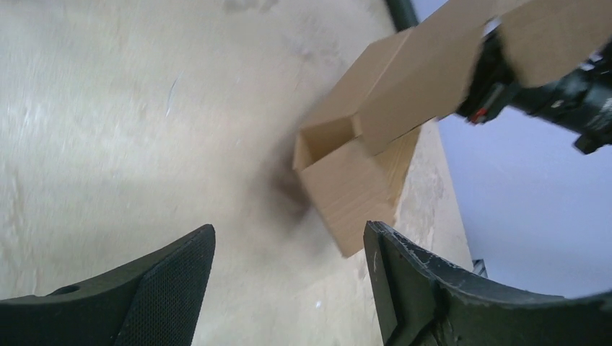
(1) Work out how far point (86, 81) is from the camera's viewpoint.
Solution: approx. 17.0 centimeters
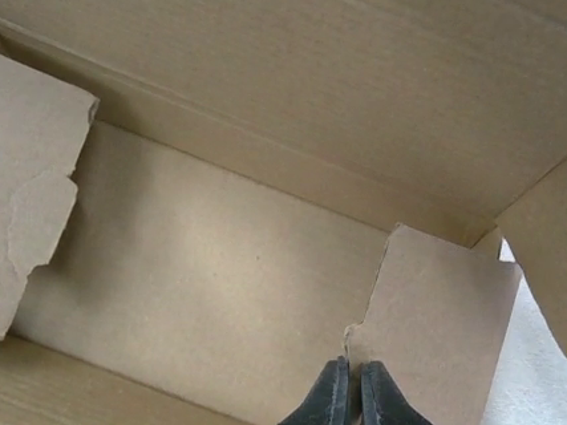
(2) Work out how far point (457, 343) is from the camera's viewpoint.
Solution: approx. 15.8 centimeters
